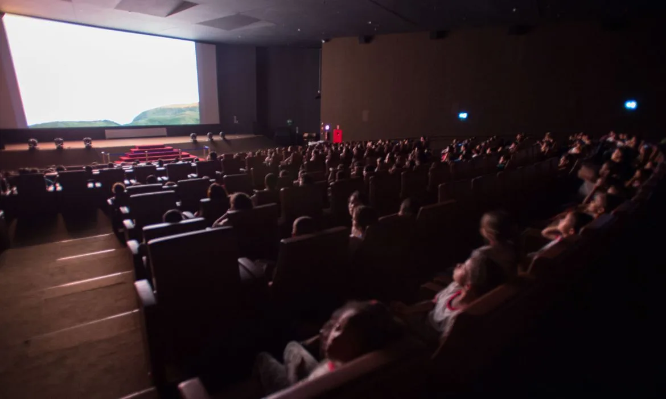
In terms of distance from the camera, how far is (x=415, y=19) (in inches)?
393

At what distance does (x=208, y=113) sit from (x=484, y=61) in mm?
11198

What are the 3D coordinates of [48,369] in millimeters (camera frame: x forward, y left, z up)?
(1980, 1574, -937)

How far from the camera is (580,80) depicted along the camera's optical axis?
9.55 m

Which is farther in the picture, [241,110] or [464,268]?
[241,110]

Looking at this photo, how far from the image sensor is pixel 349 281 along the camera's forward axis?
2266 millimetres

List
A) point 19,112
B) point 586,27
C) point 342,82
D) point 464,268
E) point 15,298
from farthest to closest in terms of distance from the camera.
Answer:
point 342,82 > point 19,112 > point 586,27 > point 15,298 > point 464,268

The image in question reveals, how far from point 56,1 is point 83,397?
1050cm

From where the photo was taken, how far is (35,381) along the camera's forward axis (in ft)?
6.22

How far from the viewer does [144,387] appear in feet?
6.06

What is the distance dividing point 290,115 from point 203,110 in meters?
4.06

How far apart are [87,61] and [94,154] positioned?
3.44 meters

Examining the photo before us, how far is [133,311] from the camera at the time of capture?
255 cm

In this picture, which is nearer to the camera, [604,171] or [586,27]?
[604,171]

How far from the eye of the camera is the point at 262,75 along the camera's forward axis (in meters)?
16.7

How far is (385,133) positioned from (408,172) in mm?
9852

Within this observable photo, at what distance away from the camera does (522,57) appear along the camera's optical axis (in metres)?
10.3

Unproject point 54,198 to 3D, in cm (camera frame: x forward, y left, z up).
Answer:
(499, 388, 2)

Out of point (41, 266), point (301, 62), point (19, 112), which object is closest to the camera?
point (41, 266)

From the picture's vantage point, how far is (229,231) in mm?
1837

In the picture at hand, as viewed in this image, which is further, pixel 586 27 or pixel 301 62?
pixel 301 62

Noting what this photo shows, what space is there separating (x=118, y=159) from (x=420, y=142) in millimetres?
9350

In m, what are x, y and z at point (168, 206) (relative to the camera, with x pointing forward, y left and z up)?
(3.32, 1.53, -0.06)
